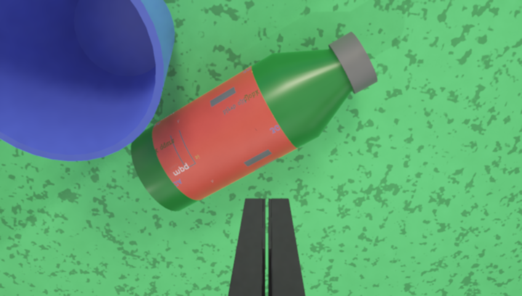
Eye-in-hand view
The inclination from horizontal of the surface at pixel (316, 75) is 38 degrees.
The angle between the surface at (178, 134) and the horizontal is 46 degrees.
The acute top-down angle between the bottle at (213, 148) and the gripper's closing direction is 30 degrees.
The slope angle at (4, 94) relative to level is 81 degrees.
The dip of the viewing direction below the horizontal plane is 65 degrees.
